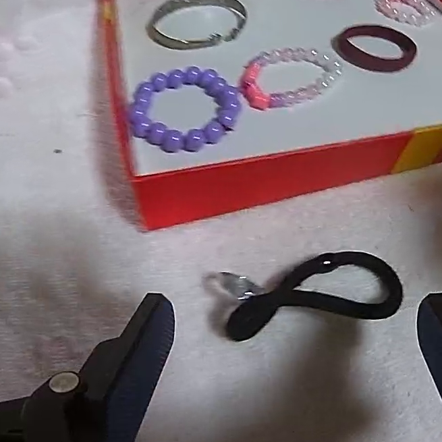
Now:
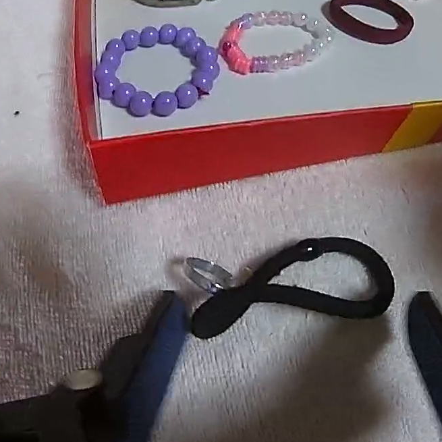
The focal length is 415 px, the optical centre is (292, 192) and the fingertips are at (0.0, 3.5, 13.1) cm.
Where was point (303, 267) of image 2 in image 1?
[322, 278]
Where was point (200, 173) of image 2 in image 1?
[229, 200]
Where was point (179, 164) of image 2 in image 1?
[210, 194]
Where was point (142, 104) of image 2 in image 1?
[174, 141]
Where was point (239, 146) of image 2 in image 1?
[262, 176]
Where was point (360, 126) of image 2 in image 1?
[369, 152]
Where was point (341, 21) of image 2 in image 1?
[350, 53]
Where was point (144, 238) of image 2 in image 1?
[182, 258]
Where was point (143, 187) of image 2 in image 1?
[179, 215]
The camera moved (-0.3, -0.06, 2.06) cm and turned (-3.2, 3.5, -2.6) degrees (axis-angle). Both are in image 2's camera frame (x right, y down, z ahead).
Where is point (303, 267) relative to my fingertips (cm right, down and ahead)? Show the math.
Same point in image 1: (322, 278)
Lens distortion: small
With the camera's turn undone = (322, 278) rotated by (3.2, -3.5, 2.6) degrees = (293, 255)
Disparity in y = 255 - 267 = -12 px
Pixels from centre = 255 - 192 = 63 px
Depth = (focal length × move down - pixels from centre × move ahead) / disparity = (415 × (-0.06) - 63 × 2.06) / (-12) = (-24.9 - 129.78) / (-12) = -154.68 / (-12) = 12.9 cm
Right of the camera = (x - centre x) × depth / focal length = (303 - 292) × 12.9 / 415 = 0.3 cm
Down from the camera = (y - centre y) × depth / focal length = (267 - 192) × 12.9 / 415 = 2.3 cm
Offset = (right, down, depth) - fingertips = (0.3, 2.3, 12.9) - (0.0, 3.5, 13.1) = (0.3, -1.2, -0.2) cm
Between the fingers? maybe
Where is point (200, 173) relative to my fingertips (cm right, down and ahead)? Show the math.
Same point in image 1: (229, 200)
Lens distortion: small
With the camera's turn undone = (229, 200) rotated by (3.2, -3.5, 2.6) degrees = (203, 173)
Disparity in x = 203 - 200 = 3 px, too small to triangulate
Estimated depth ≈ 13.9 cm
Right of the camera = (x - centre x) × depth / focal length = (200 - 292) × 13.9 / 415 = -3.1 cm
Down from the camera = (y - centre y) × depth / focal length = (173 - 192) × 13.9 / 415 = -0.6 cm
Offset = (right, down, depth) - fingertips = (-3.1, -0.6, 13.9) - (0.0, 3.5, 13.1) = (-3.1, -4.1, 0.8) cm
Between the fingers? no
